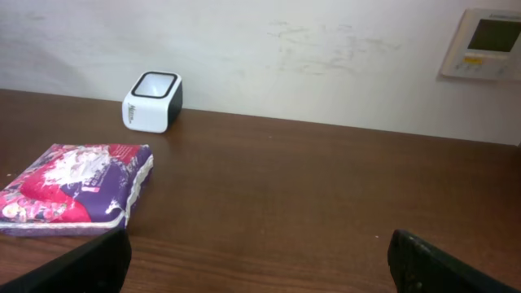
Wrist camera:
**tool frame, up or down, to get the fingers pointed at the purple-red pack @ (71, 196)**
down

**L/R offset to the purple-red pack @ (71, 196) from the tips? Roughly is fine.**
20 cm left

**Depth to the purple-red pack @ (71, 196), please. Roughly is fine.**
27 cm

